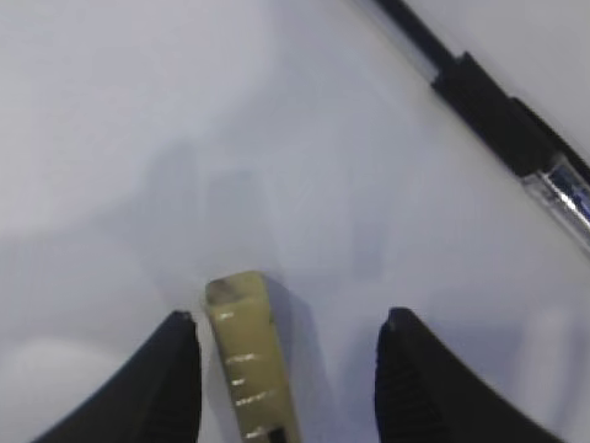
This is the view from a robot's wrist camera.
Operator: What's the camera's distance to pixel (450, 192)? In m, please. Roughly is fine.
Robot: 0.14 metres.
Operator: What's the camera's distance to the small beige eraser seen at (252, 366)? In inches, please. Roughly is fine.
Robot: 5 inches.
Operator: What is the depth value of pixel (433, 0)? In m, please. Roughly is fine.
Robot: 0.13 metres.
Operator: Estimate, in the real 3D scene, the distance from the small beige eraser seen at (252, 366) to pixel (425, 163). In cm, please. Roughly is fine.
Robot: 6 centimetres.
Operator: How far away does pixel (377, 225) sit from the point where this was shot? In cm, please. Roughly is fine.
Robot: 14 centimetres.
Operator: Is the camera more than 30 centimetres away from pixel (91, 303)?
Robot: No.
